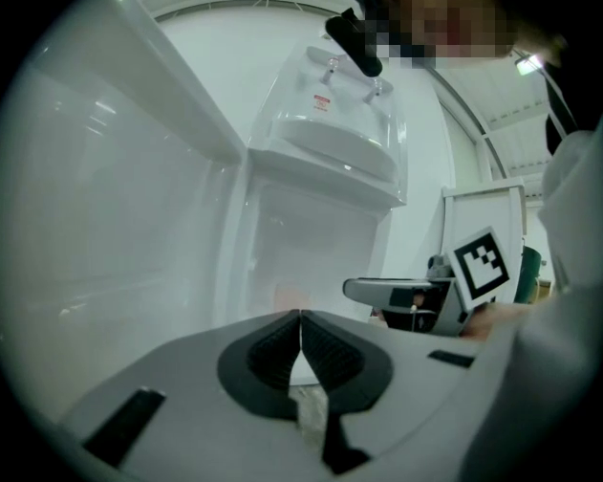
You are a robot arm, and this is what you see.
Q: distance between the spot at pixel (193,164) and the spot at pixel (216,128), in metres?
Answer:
It's about 0.045 metres.
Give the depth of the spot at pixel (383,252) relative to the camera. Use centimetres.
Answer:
27.6 centimetres.
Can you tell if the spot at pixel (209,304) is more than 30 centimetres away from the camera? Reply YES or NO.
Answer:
NO.
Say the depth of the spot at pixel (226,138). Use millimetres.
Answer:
123 millimetres from the camera.
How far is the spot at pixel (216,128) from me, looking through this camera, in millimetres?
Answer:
Estimated at 106 millimetres.
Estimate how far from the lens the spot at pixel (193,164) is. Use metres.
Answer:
Looks like 0.121 metres.
